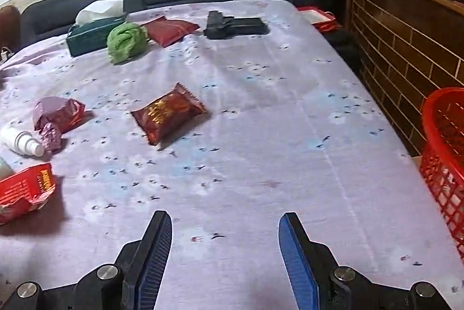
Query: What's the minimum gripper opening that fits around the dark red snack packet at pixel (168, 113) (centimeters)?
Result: 3.8
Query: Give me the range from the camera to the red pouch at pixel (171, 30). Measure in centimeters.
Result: 51.6
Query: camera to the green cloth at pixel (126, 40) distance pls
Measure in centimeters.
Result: 44.4
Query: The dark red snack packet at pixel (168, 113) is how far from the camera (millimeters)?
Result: 270
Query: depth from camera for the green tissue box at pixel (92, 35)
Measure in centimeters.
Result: 52.3
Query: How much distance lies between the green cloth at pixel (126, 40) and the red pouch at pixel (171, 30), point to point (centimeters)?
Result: 10.7
